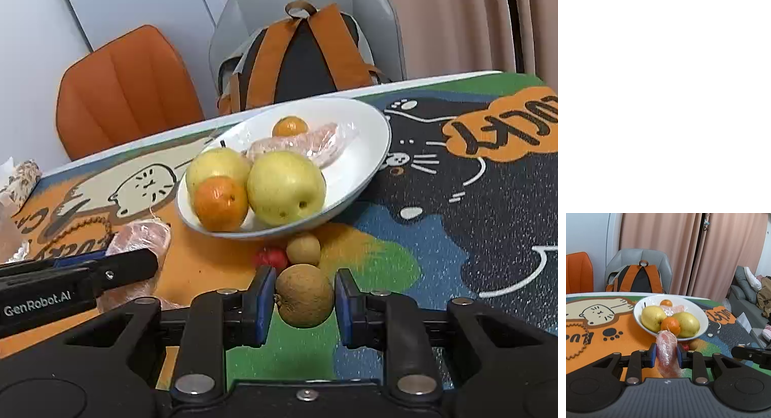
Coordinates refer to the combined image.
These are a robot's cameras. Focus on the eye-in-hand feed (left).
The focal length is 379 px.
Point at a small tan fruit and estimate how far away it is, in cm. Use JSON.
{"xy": [304, 249], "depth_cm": 26.5}
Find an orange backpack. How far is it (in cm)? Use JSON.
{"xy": [301, 58], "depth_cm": 72.6}
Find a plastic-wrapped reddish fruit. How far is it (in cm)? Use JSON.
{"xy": [142, 238], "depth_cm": 21.4}
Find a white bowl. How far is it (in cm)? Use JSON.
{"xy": [367, 134], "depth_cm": 34.2}
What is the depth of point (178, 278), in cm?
30.9
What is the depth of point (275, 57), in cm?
74.8
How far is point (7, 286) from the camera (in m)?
0.110
